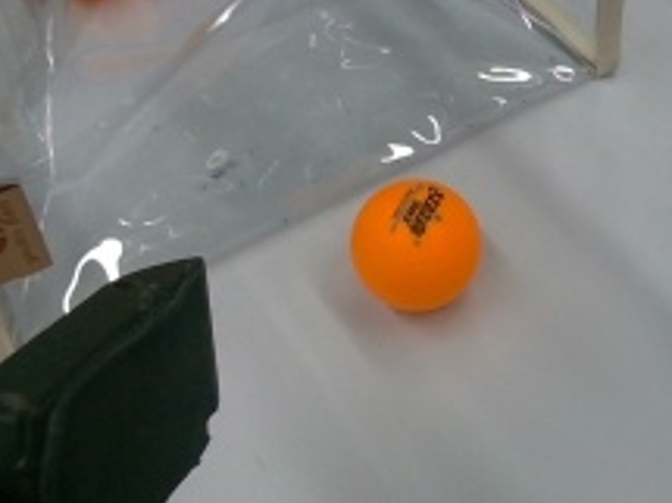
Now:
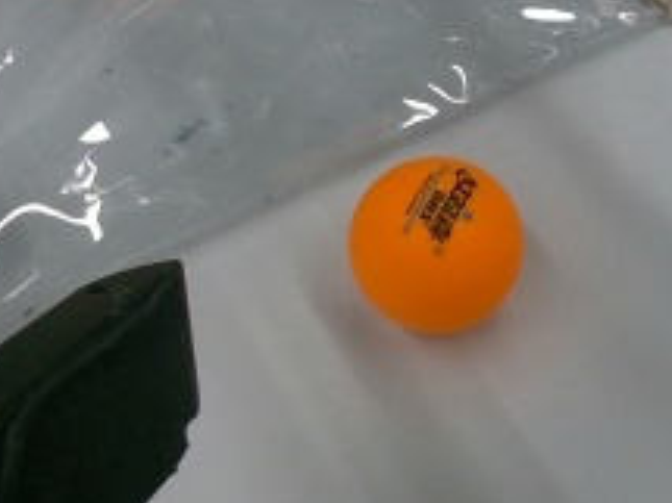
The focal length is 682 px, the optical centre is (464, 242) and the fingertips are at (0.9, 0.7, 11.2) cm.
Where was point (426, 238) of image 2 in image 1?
[407, 234]
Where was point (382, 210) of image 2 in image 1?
[375, 217]
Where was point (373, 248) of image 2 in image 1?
[368, 244]
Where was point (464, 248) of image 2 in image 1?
[436, 241]
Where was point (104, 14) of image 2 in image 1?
[153, 84]
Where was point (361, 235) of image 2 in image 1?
[359, 237]
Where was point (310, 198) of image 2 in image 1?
[318, 218]
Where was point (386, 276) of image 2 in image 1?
[378, 265]
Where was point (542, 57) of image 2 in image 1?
[497, 107]
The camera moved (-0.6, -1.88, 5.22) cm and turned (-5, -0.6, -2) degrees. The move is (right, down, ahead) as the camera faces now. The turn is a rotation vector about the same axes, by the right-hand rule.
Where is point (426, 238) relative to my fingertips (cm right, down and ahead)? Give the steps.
Match in image 1: (407, 234)
Lens distortion: small
Without the rotation = (407, 234) rotated by (5, 0.6, 2) degrees = (415, 172)
Shift in y = 172 - 238 = -66 px
Pixels from centre = 172 - 242 = -70 px
Depth = (focal length × move down - pixels from centre × move ahead) / shift = (682 × (-1.88) - (-70) × 5.22) / (-66) = (-1282.16 - (-365.4)) / (-66) = -916.76 / (-66) = 13.9 cm
Right of the camera = (x - centre x) × depth / focal length = (426 - 464) × 13.9 / 682 = -0.8 cm
Down from the camera = (y - centre y) × depth / focal length = (238 - 242) × 13.9 / 682 = -0.1 cm
From the fingertips = (right, down, depth) - fingertips = (-0.8, -0.1, 13.9) - (0.9, 0.7, 11.2) = (-1.7, -0.8, 2.7) cm
Would closing now pinch that exact spot? no
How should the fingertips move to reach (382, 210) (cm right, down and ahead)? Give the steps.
Match in image 1: (375, 217)
Lens distortion: small
Without the rotation = (375, 217) rotated by (5, 0.6, 2) degrees = (384, 154)
Shift in y = 154 - 210 = -56 px
Pixels from centre = 154 - 242 = -88 px
Depth = (focal length × move down - pixels from centre × move ahead) / shift = (682 × (-1.88) - (-88) × 5.22) / (-56) = (-1282.16 - (-459.36)) / (-56) = -822.8 / (-56) = 14.7 cm
Right of the camera = (x - centre x) × depth / focal length = (382 - 464) × 14.7 / 682 = -1.8 cm
Down from the camera = (y - centre y) × depth / focal length = (210 - 242) × 14.7 / 682 = -0.7 cm
From the fingertips = (right, down, depth) - fingertips = (-1.8, -0.7, 14.7) - (0.9, 0.7, 11.2) = (-2.7, -1.4, 3.5) cm
Would closing now pinch that exact spot? no
